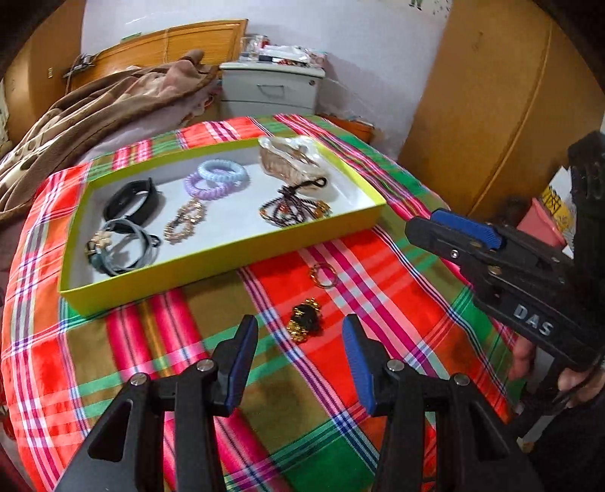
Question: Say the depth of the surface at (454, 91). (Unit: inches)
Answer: 26.1 inches from the camera.

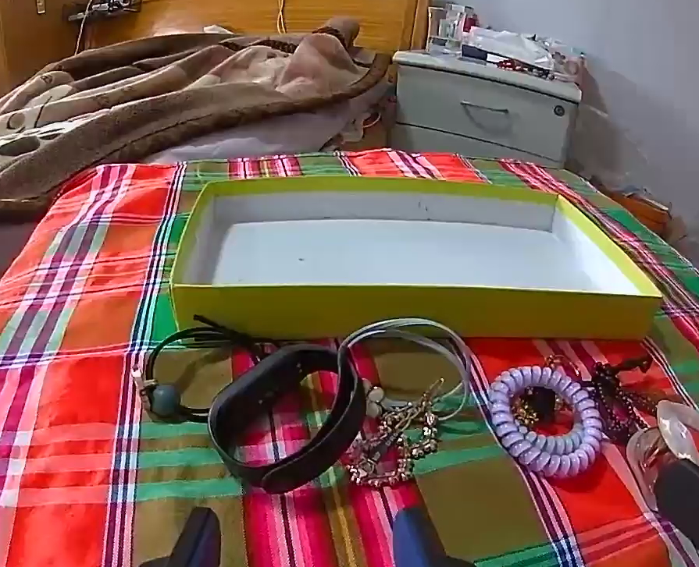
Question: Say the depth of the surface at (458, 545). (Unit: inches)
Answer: 5.7 inches from the camera.

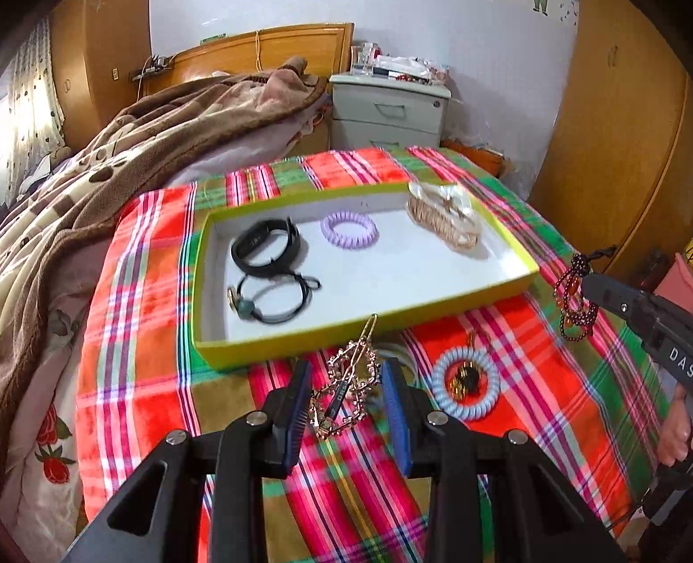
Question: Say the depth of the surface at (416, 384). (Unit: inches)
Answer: 6.4 inches from the camera.

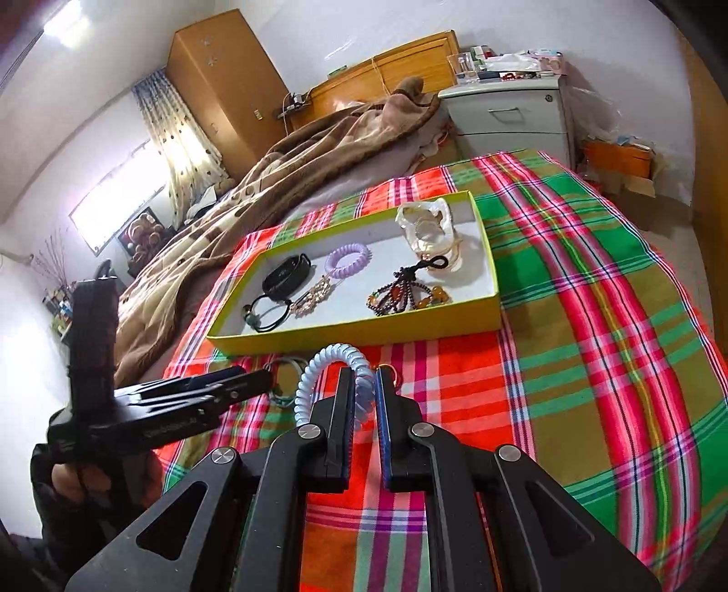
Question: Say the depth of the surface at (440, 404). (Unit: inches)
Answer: 6.1 inches from the camera.

